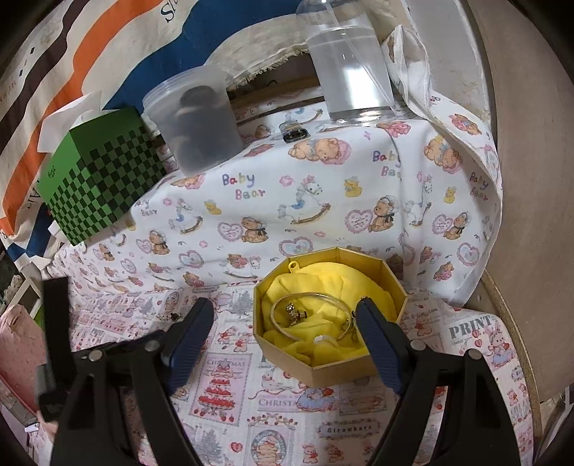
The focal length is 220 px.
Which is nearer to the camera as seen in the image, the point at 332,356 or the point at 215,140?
the point at 332,356

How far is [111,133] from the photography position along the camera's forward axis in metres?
0.186

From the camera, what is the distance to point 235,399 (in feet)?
0.481

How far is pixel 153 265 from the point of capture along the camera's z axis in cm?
26.9

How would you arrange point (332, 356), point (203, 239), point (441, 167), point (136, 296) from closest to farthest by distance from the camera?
point (332, 356)
point (441, 167)
point (203, 239)
point (136, 296)

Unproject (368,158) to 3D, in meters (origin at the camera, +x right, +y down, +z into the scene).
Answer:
(0.067, -0.067, 0.159)

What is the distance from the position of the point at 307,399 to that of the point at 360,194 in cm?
17.2

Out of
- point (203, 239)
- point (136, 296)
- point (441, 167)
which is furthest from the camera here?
point (136, 296)

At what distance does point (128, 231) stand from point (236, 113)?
0.209 meters

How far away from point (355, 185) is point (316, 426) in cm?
19.3

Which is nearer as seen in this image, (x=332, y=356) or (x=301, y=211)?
(x=332, y=356)

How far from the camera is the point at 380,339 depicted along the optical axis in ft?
0.256

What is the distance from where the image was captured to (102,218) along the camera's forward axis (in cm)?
20.0

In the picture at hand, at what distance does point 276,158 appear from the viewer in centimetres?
17.0

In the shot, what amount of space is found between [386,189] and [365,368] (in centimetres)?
14.8

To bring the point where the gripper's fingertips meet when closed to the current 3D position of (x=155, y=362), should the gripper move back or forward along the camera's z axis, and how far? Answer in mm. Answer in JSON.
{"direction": "back", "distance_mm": 70}

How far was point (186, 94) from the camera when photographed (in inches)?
6.03

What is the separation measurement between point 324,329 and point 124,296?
0.370 meters

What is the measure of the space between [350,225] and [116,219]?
0.258 metres

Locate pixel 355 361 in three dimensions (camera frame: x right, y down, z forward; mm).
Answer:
(42, 73, 115)

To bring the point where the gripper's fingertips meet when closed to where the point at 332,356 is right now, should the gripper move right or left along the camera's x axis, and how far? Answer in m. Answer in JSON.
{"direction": "right", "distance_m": 0.028}

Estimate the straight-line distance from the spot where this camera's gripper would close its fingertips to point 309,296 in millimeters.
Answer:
69

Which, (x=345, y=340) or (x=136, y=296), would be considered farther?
(x=136, y=296)

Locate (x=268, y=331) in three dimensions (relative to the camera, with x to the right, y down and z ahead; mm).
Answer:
(-13, 68, 157)

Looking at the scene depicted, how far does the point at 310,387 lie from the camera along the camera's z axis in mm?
138

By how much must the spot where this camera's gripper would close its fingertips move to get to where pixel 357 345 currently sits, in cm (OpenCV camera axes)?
(5.2, 4.0, 1.3)

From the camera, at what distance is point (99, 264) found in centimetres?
28.8
